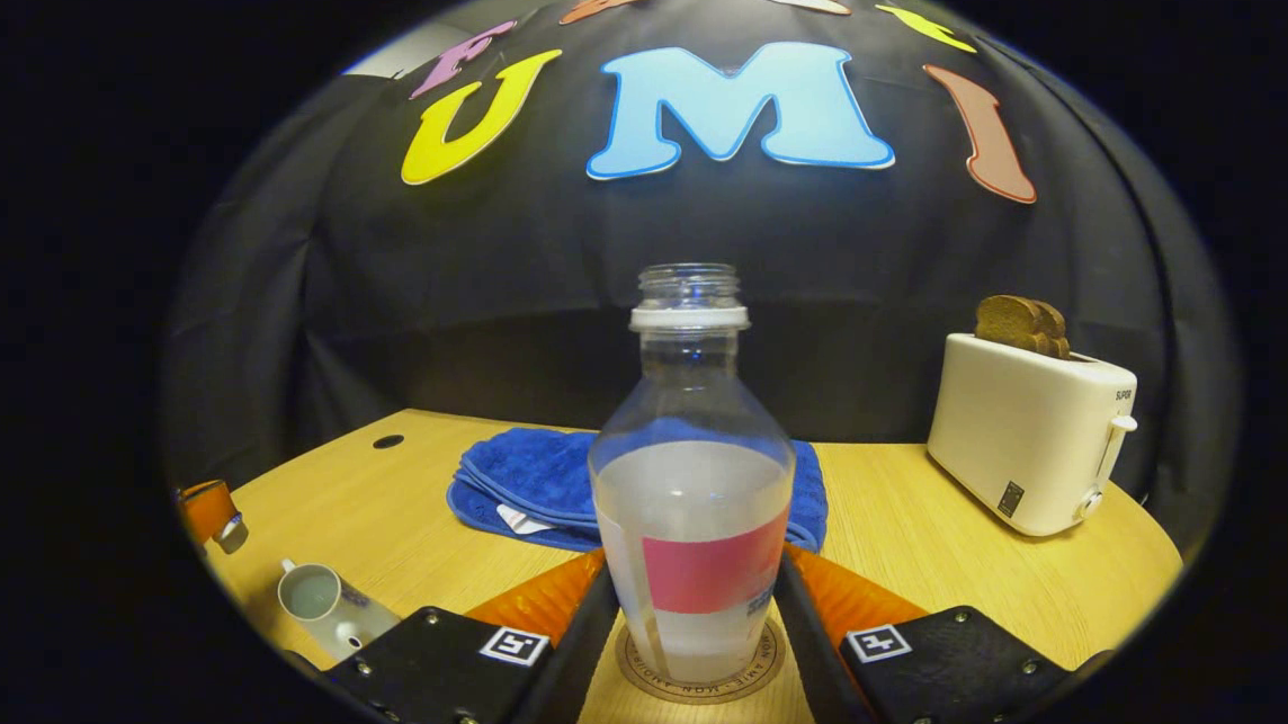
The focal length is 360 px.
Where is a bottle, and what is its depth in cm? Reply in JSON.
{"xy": [689, 457], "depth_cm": 9.3}
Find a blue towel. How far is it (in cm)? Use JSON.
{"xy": [525, 468], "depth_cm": 30.7}
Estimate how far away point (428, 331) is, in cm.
47.7
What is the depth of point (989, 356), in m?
0.247
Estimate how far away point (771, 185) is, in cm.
32.8
